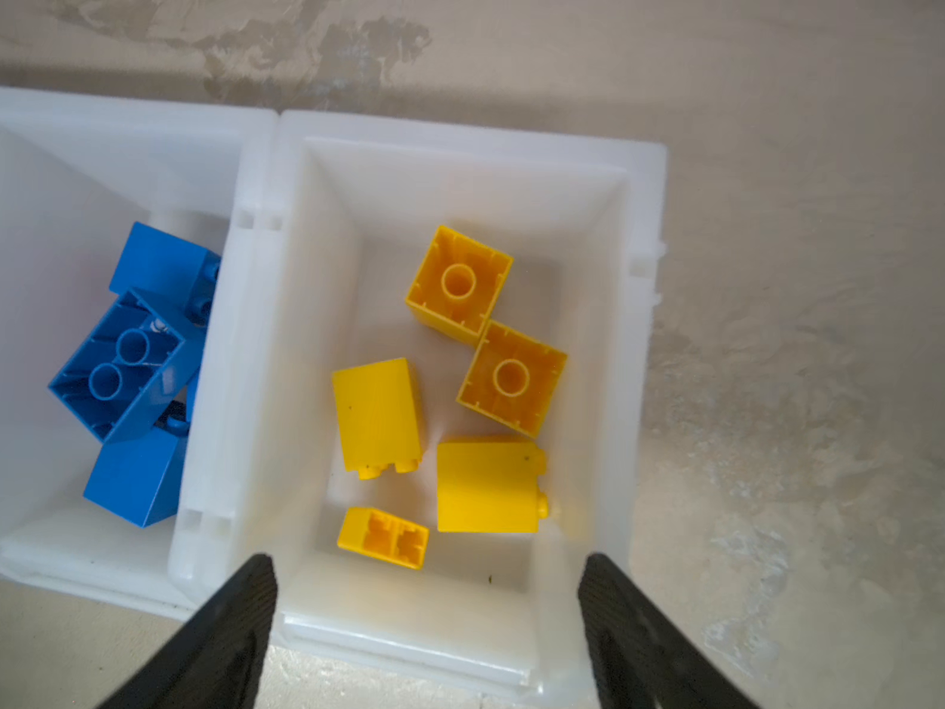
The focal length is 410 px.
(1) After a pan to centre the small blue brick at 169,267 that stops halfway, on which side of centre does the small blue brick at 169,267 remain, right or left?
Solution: Left.
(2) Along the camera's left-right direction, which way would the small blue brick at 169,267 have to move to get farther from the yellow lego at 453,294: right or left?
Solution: Left.
